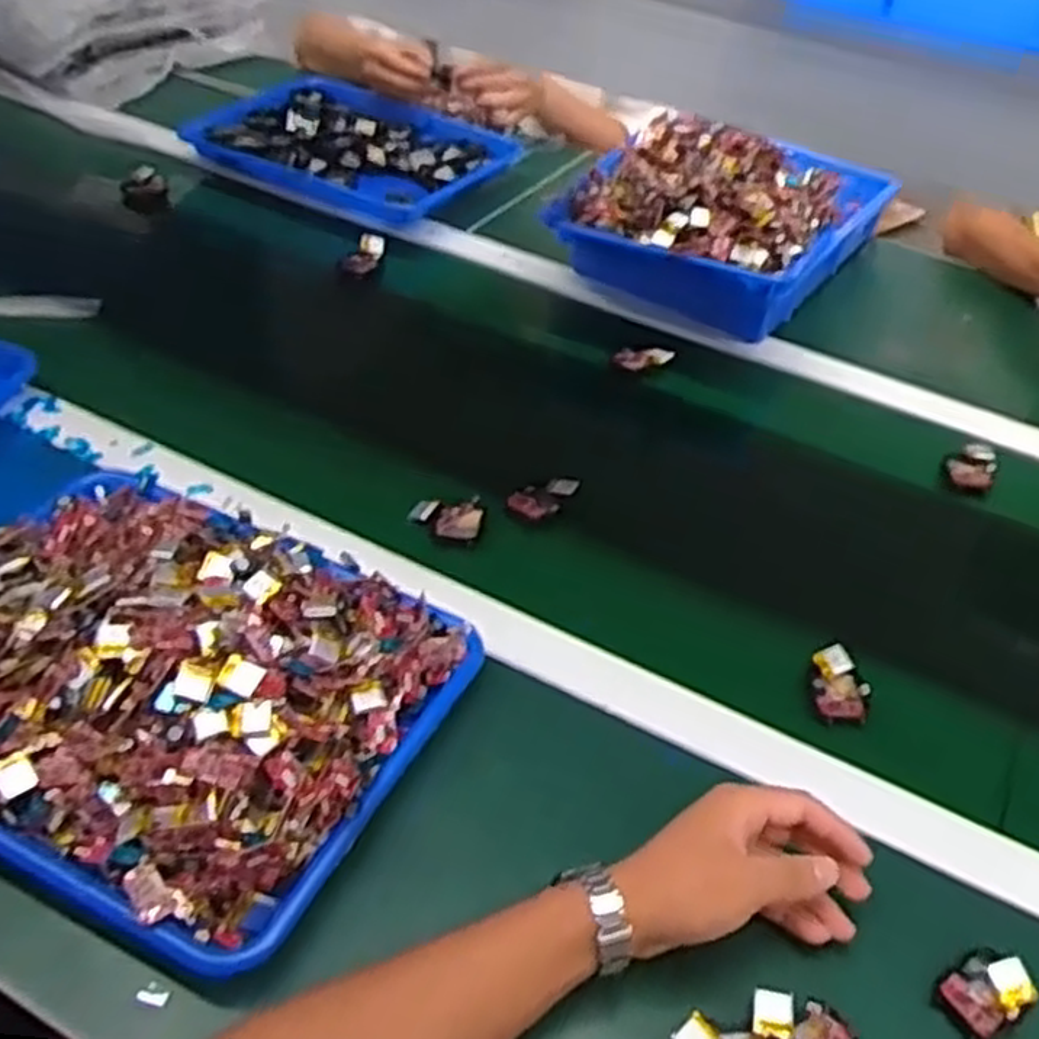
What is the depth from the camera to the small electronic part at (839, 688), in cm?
66.3
